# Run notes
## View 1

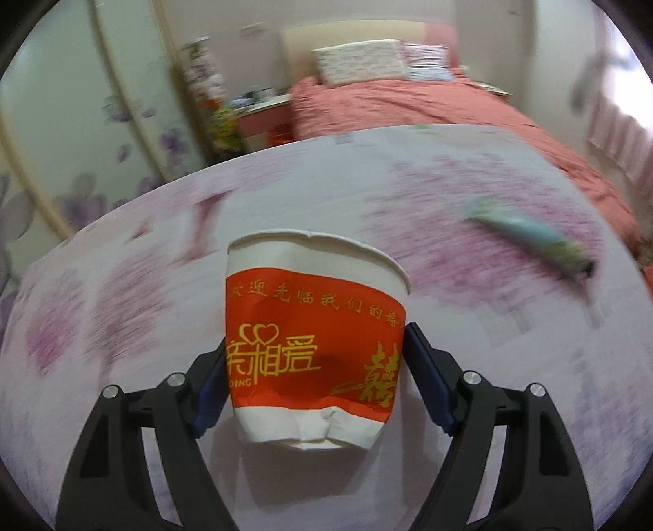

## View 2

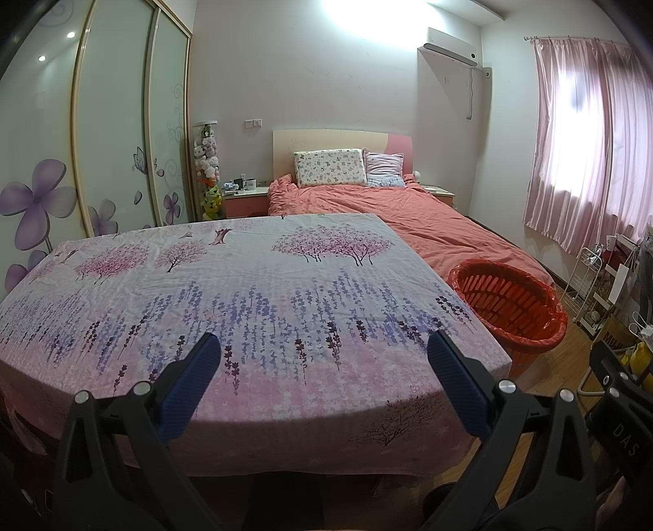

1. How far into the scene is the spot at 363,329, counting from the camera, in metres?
About 0.303m.
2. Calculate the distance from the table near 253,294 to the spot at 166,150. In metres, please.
About 1.892m.
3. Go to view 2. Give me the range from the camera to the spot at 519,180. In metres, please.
About 2.014m.
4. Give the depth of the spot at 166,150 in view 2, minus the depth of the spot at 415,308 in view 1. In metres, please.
1.407m.
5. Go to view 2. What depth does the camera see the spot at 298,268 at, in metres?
About 0.433m.
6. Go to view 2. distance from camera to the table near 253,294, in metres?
About 0.359m.
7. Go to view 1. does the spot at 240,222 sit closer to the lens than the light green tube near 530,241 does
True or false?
False.
